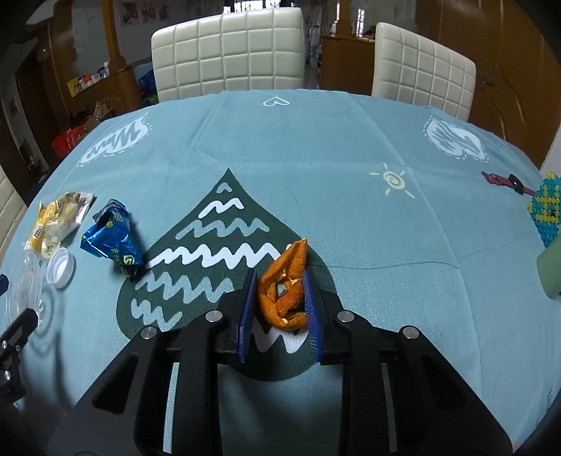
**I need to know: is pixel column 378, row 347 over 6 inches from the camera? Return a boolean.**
False

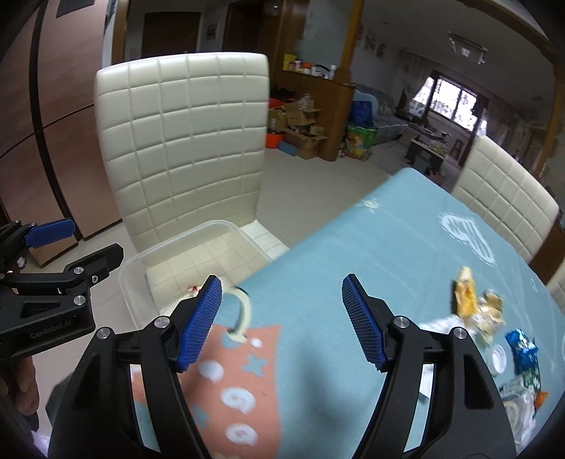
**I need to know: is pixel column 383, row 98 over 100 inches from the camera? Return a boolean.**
True

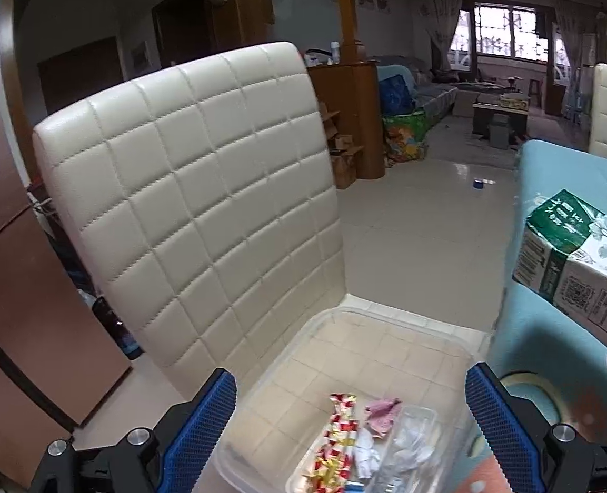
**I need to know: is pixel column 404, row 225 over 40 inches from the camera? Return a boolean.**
True

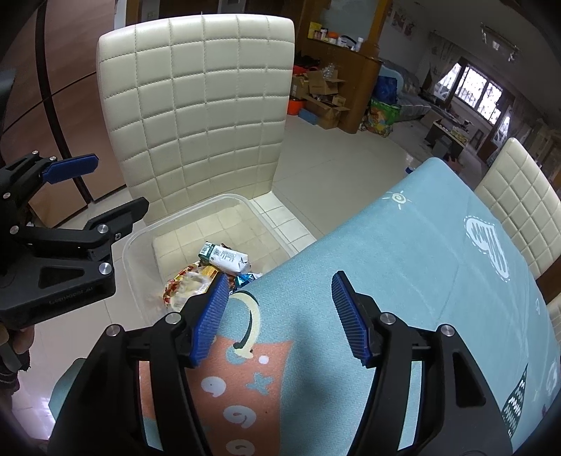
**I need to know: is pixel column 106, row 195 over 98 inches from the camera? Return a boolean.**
False

